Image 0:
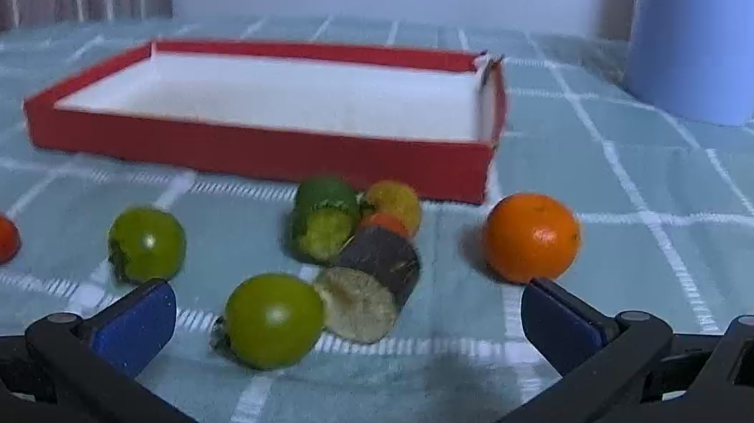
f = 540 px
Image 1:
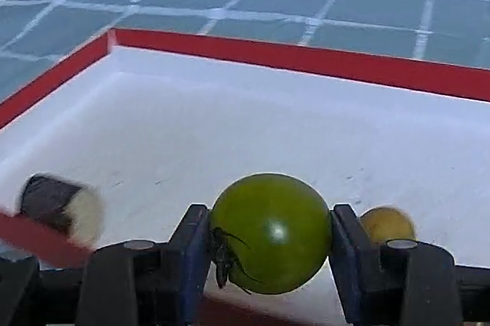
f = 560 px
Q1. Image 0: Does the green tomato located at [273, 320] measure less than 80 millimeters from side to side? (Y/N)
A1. Y.

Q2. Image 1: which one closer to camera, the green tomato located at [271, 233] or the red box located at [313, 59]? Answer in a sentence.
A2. Between the green tomato located at [271, 233] and the red box located at [313, 59], the lens is nearest to the green tomato.

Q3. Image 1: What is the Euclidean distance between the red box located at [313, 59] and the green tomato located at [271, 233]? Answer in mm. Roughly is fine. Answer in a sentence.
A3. The green tomato located at [271, 233] lies at a distance from the red box located at [313, 59] of about 231 millimeters.

